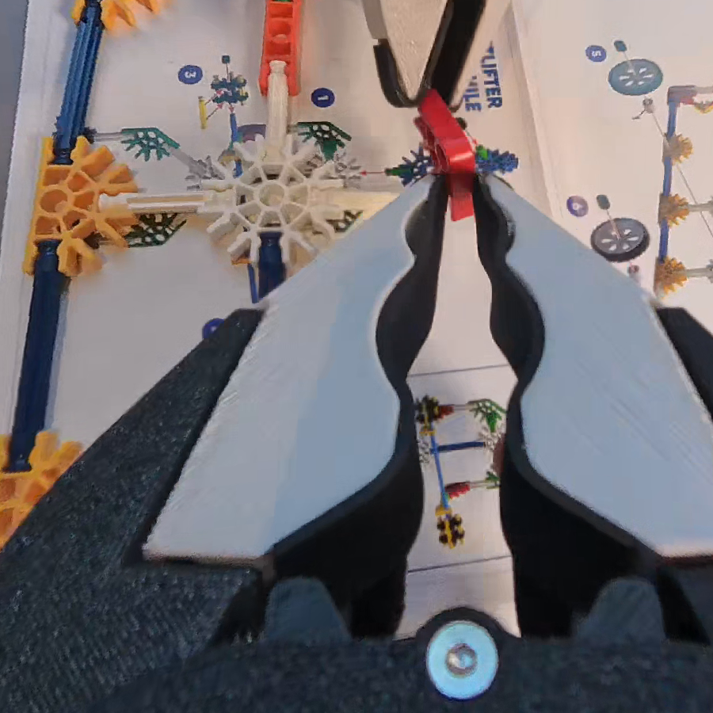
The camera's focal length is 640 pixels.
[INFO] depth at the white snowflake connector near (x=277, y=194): 177 millimetres
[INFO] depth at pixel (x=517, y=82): 182 millimetres
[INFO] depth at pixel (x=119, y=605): 68 millimetres
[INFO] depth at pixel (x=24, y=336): 175 millimetres
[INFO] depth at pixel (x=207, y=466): 79 millimetres
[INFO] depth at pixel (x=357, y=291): 100 millimetres
